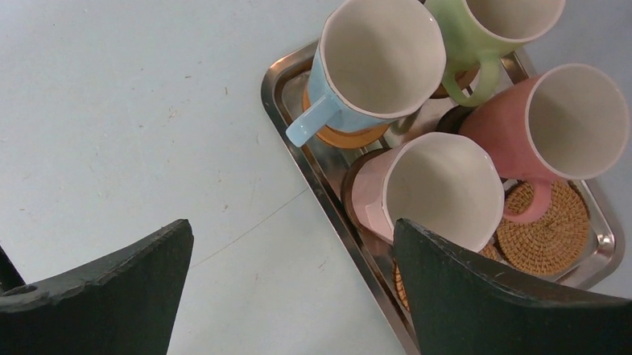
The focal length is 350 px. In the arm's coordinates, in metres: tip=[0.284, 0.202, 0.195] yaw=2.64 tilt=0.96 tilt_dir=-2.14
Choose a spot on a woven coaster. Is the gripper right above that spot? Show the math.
Woven coaster: at (543, 244)
Spot straight below the gripper: (273, 217)
Offset right in the picture: about 0.271 m
Offset up in the picture: about -0.027 m
Picture right, in the arm's axes = (cos(yaw), sin(yaw)) = (cos(2.64), sin(2.64)) = (-0.877, 0.481)
Picture up, in the arm's axes = (-sin(yaw), cos(yaw)) = (-0.481, -0.877)
Move = offset right * picture right + offset up * picture up = 0.271 * (-0.877, 0.481) + (-0.027) * (-0.481, -0.877) = (-0.225, 0.154) m
New position = tip + move = (0.284, 0.202) + (-0.225, 0.154) = (0.059, 0.356) m
Distance to move = sqrt((-0.225)^2 + 0.154^2) = 0.273 m
Lined up (within 0.02 m)? 0.273 >= 0.02, so no
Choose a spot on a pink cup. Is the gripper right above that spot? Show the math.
Pink cup: at (550, 128)
Spot straight below the gripper: (273, 217)
Offset right in the picture: about 0.221 m
Offset up in the picture: about 0.073 m
Picture right, in the arm's axes = (cos(yaw), sin(yaw)) = (cos(2.64), sin(2.64)) = (-0.877, 0.481)
Picture up, in the arm's axes = (-sin(yaw), cos(yaw)) = (-0.481, -0.877)
Move = offset right * picture right + offset up * picture up = 0.221 * (-0.877, 0.481) + 0.073 * (-0.481, -0.877) = (-0.229, 0.042) m
New position = tip + move = (0.284, 0.202) + (-0.229, 0.042) = (0.055, 0.244) m
Distance to move = sqrt((-0.229)^2 + 0.042^2) = 0.233 m
Lined up (within 0.02 m)? 0.233 >= 0.02, so no
